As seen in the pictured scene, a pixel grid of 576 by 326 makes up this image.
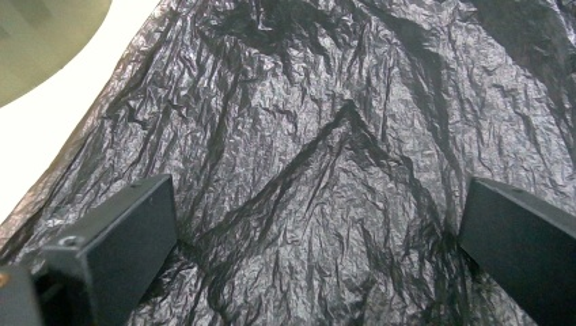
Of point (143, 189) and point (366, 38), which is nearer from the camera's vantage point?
point (143, 189)

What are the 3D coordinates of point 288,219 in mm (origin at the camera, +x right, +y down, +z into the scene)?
(0, 19, 100)

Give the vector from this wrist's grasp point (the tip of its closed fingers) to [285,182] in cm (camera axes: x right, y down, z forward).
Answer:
(-0.9, 0.0, -0.7)

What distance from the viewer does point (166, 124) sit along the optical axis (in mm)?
115

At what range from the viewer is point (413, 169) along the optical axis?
0.108 meters

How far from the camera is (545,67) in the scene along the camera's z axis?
0.129 metres

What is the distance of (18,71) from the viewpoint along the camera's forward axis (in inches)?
4.92

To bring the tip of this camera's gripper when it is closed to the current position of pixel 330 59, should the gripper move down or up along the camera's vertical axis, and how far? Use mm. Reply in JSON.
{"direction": "up", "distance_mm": 53}

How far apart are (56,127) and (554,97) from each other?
20.2cm

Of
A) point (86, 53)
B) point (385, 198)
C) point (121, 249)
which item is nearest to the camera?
point (121, 249)

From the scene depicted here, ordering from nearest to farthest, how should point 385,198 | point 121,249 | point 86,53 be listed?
1. point 121,249
2. point 385,198
3. point 86,53

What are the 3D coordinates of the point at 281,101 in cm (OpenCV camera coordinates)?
(-0.2, -2.5, 12.1)

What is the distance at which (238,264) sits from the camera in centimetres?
9.3

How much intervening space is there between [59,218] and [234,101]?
7.1 cm

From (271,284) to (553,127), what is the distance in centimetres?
12.3

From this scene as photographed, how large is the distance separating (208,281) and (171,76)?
86 millimetres

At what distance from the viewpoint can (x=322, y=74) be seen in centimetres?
12.7

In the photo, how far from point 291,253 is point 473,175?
0.233 ft

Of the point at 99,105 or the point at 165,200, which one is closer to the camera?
the point at 165,200

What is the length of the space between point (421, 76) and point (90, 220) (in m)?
0.129

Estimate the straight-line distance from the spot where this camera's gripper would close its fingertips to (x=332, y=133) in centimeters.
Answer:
2.0

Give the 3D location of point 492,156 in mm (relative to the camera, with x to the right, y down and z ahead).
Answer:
(76, -2, 109)

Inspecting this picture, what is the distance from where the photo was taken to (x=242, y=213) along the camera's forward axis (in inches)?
3.96

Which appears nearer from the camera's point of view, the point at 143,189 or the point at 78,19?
the point at 143,189

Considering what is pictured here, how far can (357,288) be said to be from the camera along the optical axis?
9.0 cm

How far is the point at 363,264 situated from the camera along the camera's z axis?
93 mm

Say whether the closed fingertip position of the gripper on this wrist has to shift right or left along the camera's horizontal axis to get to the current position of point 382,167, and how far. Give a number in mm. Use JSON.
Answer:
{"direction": "right", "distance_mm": 26}
